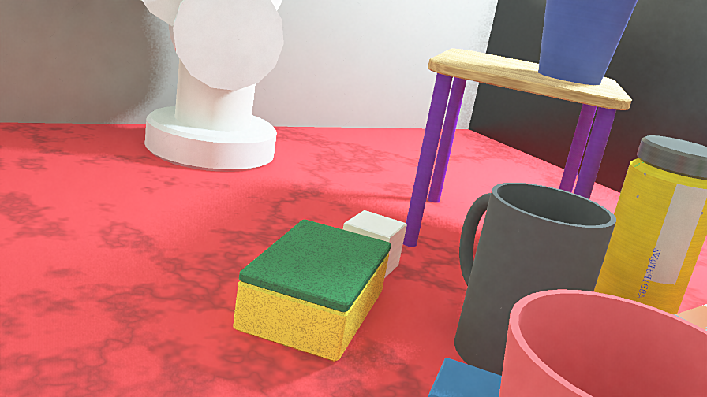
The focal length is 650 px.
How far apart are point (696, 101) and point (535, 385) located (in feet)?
2.186

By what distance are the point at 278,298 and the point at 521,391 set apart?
0.188 m

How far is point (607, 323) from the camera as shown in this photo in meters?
0.257

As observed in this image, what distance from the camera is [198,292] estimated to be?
1.380 feet

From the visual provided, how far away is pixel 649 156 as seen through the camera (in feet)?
1.439

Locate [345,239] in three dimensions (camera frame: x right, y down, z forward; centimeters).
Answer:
(-0.6, 2.8, 44.3)

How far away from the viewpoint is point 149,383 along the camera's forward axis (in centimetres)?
32.8

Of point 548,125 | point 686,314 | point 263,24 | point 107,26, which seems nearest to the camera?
point 686,314

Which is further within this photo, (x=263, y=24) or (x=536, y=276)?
(x=263, y=24)

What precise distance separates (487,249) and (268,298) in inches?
5.05

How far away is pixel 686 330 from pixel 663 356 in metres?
0.013

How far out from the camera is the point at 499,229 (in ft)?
1.205

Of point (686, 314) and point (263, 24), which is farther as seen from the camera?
point (263, 24)

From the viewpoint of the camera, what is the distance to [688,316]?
1.132 ft

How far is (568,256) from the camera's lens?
0.351 meters

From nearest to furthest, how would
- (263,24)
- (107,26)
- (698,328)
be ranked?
(698,328)
(263,24)
(107,26)

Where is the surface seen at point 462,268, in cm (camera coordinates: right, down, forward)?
(7.5, 4.8, 44.8)

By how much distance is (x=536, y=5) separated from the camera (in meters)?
0.933

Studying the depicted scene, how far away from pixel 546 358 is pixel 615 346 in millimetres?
28

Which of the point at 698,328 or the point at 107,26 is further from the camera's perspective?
the point at 107,26

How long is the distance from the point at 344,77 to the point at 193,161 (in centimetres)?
31.8

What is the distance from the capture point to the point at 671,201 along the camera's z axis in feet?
1.407

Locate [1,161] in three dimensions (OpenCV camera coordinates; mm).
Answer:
(-312, -33, 582)
